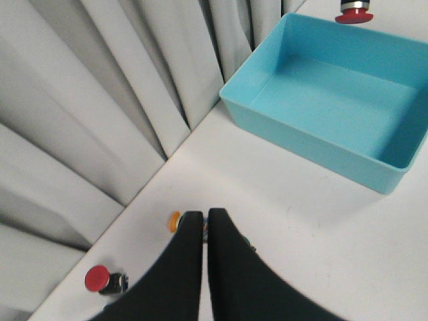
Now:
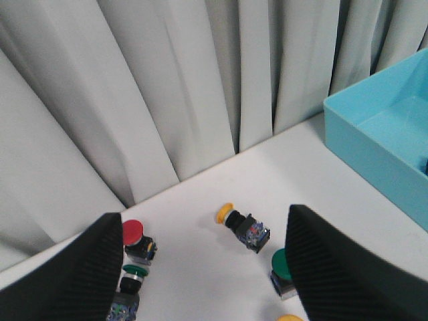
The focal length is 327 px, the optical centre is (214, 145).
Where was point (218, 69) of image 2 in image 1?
[116, 104]
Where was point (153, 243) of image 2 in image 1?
[122, 275]
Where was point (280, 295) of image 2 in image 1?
hidden
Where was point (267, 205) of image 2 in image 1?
[207, 197]
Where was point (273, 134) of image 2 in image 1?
[191, 130]
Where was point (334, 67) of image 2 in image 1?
[218, 55]
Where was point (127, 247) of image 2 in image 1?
[100, 291]
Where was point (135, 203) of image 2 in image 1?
[91, 245]
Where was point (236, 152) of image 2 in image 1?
[165, 160]
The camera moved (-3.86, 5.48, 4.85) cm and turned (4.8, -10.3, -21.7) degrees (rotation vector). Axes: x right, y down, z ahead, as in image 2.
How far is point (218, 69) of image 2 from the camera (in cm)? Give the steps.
Match in image 1: (116, 104)
Lens distortion: small
Without the rotation = (116, 104) rotated by (-4.8, 10.3, 21.7) degrees = (193, 111)
Disparity in y = 111 - 69 = 42 px
Pixels from centre = 111 - 145 = -34 px
Depth = (focal length × move down - pixels from centre × move ahead) / disparity = (327 × 5.48 - (-34) × 4.85) / 42 = (1791.96 - (-164.9)) / 42 = 1956.86 / 42 = 46.6 cm
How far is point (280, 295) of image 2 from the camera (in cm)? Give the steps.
Match in image 1: hidden, so can't triangulate
Depth by eye ≈ 42.1 cm
